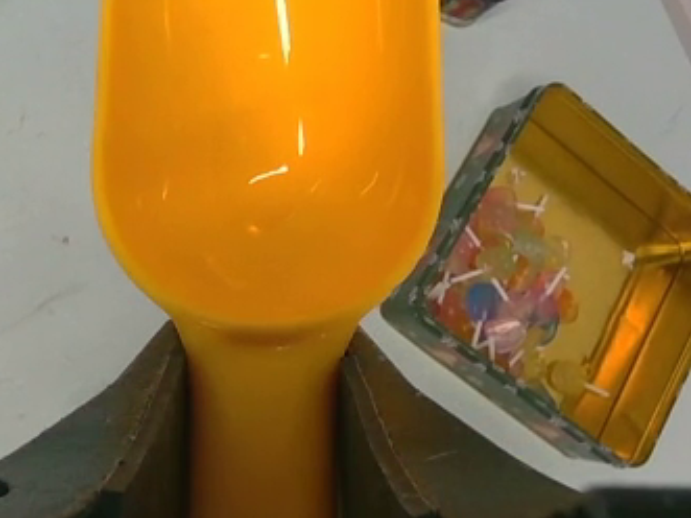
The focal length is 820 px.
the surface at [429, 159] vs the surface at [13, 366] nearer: surface at [429, 159]
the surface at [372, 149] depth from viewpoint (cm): 12.7
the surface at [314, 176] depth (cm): 12.4
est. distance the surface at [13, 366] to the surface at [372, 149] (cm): 34.0
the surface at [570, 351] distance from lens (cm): 53.4
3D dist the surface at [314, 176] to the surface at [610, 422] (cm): 45.0
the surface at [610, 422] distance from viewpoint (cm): 52.5
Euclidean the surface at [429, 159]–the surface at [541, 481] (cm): 6.3
